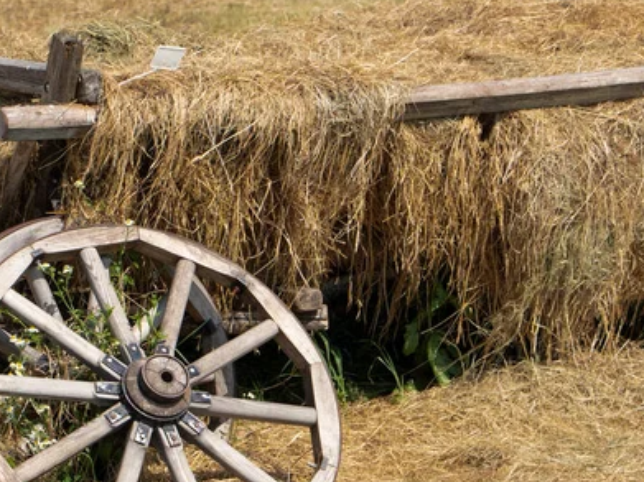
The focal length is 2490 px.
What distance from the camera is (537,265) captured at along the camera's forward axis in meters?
10.6

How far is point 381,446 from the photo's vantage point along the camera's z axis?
10.5 metres

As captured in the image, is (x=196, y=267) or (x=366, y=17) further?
(x=366, y=17)

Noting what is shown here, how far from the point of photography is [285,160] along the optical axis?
9.83 m

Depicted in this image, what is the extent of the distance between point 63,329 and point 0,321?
2.86 ft

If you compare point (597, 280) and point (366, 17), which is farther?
point (366, 17)

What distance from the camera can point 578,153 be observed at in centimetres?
1058

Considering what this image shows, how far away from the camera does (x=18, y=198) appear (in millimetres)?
9731

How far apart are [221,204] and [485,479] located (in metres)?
1.50

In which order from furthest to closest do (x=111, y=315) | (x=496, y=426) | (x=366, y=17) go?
(x=366, y=17) > (x=496, y=426) > (x=111, y=315)

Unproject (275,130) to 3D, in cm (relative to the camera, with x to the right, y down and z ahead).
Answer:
(-18, -43, 968)

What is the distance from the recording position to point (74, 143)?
9341 mm

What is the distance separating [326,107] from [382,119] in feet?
0.86

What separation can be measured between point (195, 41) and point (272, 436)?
7.46 feet

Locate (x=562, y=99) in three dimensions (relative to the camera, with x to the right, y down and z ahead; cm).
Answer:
(103, -60, 1064)

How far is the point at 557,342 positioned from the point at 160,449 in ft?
10.2

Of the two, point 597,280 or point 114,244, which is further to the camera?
point 597,280

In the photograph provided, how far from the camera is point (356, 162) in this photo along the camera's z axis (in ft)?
32.8

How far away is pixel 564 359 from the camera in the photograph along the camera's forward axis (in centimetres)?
1121

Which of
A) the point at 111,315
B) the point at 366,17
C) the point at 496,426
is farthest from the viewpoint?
the point at 366,17

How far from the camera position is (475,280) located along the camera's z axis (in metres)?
10.8

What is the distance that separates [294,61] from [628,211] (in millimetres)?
1593

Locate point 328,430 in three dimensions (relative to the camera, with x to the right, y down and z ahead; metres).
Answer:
(0.02, 0.70, 9.16)
